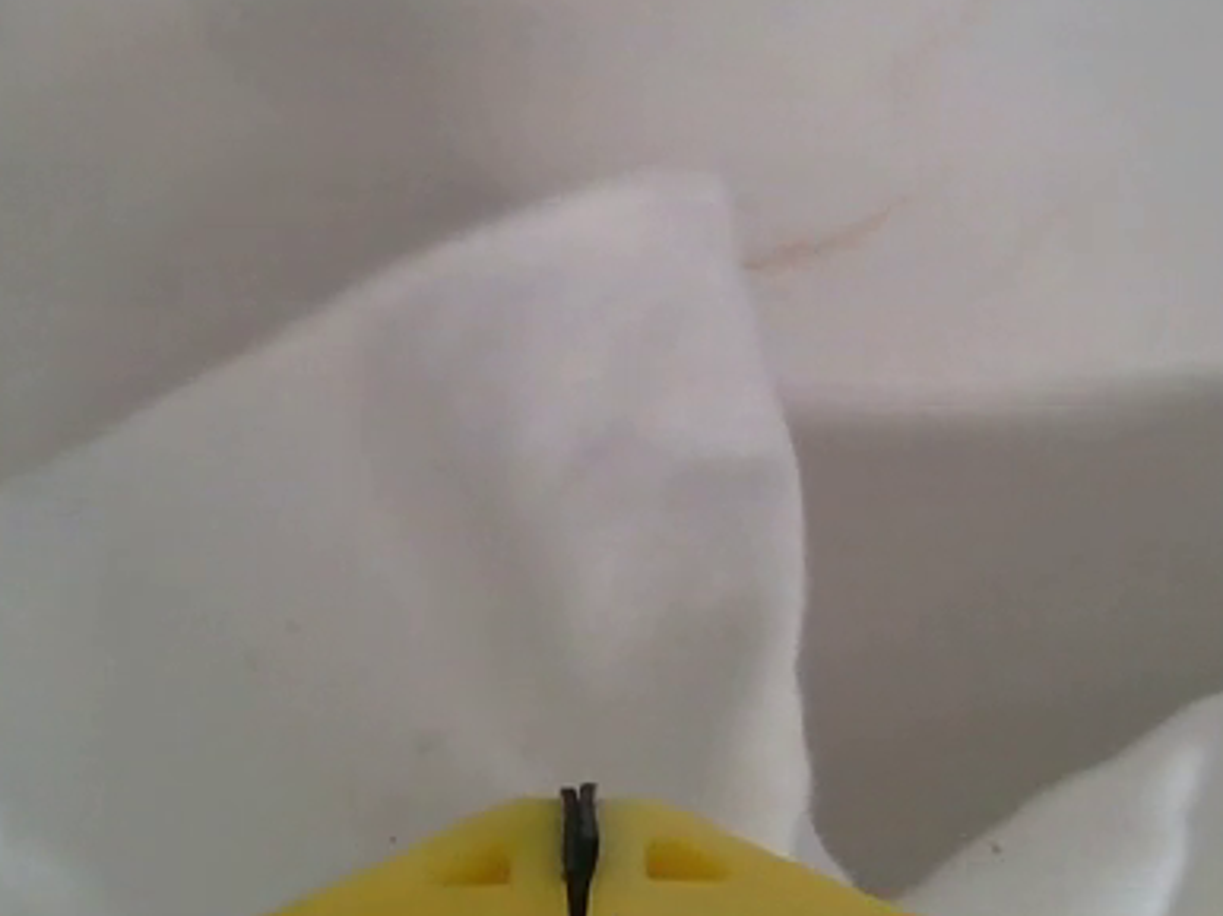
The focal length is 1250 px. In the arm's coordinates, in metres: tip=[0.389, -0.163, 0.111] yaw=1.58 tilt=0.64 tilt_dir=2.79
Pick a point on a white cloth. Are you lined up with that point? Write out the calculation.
White cloth: pixel (457, 549)
Going straight down, the gripper lands at: (421, 732)
Gap right in the picture: about 0.006 m
Gap up in the picture: about 0.027 m
Picture right, in the arm's axes = (cos(yaw), sin(yaw)) = (cos(1.58), sin(1.58)) = (-0.009, 1.000)
Picture up, in the arm's axes = (-sin(yaw), cos(yaw)) = (-1.000, -0.009)
Move = gap right * picture right + gap up * picture up = 0.006 * (-0.009, 1.000) + 0.027 * (-1.000, -0.009) = (-0.027, 0.006) m
New position = tip + move = (0.389, -0.163) + (-0.027, 0.006) = (0.362, -0.157) m
Length of the move = sqrt((-0.027)^2 + 0.006^2) = 0.028 m
Lined up (within 0.02 m)? 0.028 >= 0.02, so no
